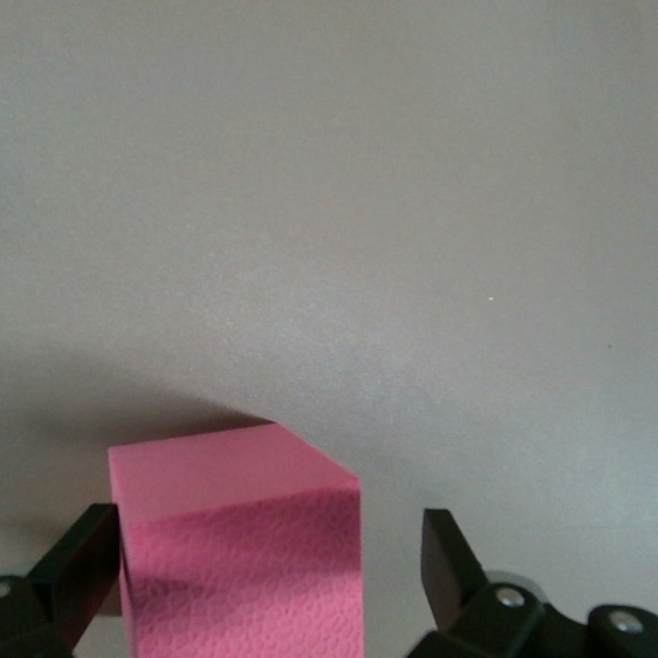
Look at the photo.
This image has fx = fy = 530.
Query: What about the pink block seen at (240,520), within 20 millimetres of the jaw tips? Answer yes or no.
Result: No
